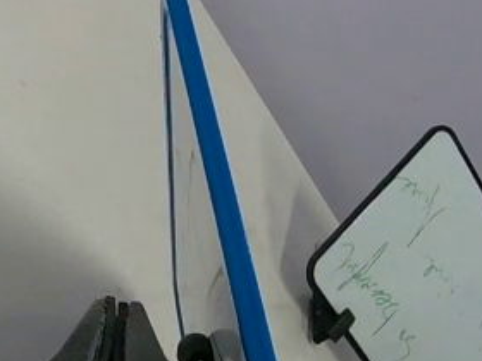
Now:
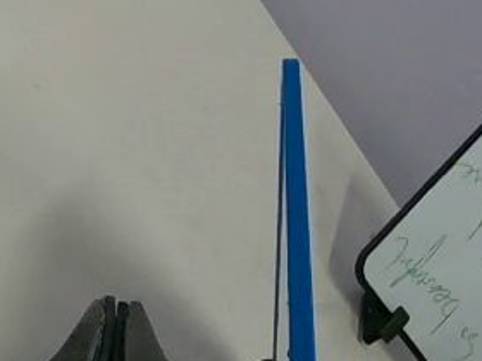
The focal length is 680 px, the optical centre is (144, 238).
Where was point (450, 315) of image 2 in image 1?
[390, 318]
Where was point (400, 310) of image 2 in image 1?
[346, 312]
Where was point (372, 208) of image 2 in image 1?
[314, 219]
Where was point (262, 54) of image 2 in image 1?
[214, 70]
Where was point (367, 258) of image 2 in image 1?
[317, 263]
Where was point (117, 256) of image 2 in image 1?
[100, 248]
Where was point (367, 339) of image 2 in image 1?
[316, 339]
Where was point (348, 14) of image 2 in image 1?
[294, 38]
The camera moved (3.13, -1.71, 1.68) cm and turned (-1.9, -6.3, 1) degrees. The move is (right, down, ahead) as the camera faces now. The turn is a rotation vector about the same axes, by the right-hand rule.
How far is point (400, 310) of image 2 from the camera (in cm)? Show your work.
In image 1: (346, 312)
Lens distortion: small
Without the rotation = (346, 312) rotated by (1.9, 6.3, -1) degrees = (431, 287)
Parallax in x = 431 − 400 = 31 px
Pixels from centre = 431 − 144 = 287 px
Depth = (focal length × move right − pixels from centre × move ahead) / parallax = (680 × 3.13 − 287 × 1.68) / 31 = (2128.4 − 482.16) / 31 = 1646.24 / 31 = 53.1 cm
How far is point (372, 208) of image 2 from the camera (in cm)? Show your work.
In image 1: (314, 219)
Lens distortion: small
Without the rotation = (314, 219) rotated by (1.9, 6.3, -1) degrees = (396, 192)
Parallax in x = 396 − 372 = 24 px
Pixels from centre = 396 − 144 = 252 px
Depth = (focal length × move right − pixels from centre × move ahead) / parallax = (680 × 3.13 − 252 × 1.68) / 24 = (2128.4 − 423.36) / 24 = 1705.04 / 24 = 71.0 cm
